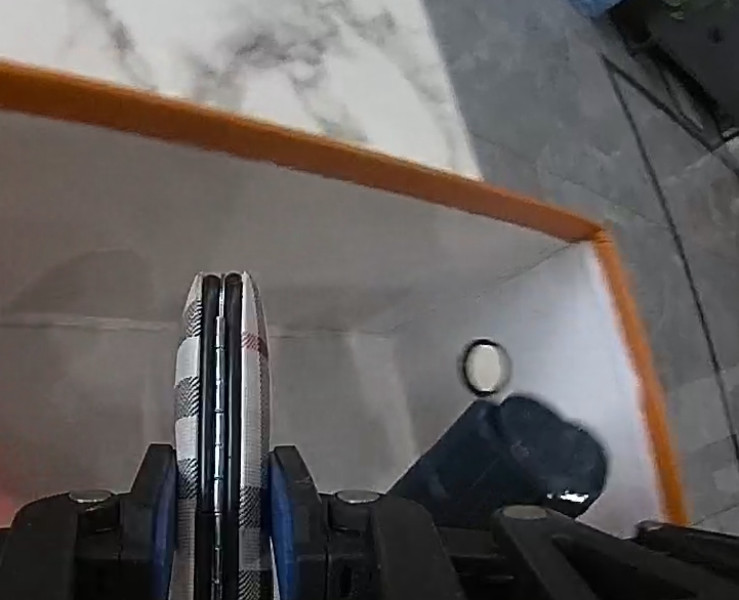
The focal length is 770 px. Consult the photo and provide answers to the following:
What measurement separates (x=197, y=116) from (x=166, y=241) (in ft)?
0.17

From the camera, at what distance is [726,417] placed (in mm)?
1982

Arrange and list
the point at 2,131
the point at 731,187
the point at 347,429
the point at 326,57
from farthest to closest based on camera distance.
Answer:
1. the point at 731,187
2. the point at 326,57
3. the point at 347,429
4. the point at 2,131

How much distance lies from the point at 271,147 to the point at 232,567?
0.09 metres

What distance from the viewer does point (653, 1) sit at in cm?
251.4

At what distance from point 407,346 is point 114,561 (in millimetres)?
246

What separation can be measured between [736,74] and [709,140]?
13.34 inches

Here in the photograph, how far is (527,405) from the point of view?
0.588 ft

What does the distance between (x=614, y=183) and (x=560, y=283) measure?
1.75 meters

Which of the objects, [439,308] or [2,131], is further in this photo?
[439,308]

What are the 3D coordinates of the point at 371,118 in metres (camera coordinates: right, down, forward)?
(0.003, -0.099, 0.413)

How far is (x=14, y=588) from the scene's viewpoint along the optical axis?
7.3 cm

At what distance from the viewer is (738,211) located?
3.03 metres

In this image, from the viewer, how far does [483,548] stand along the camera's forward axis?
9.8 cm

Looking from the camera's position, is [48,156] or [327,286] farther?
[327,286]

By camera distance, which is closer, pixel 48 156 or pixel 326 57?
pixel 48 156

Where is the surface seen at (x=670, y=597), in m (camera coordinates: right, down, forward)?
(0.036, 0.034, 0.080)

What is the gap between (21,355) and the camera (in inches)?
7.95

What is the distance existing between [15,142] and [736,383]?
2.37 meters

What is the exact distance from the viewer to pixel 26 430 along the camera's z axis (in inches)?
7.60

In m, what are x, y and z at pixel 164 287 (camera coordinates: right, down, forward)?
(-0.059, -0.004, 0.217)

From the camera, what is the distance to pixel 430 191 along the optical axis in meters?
0.20

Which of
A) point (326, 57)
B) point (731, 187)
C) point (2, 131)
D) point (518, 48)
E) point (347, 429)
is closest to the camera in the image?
point (2, 131)
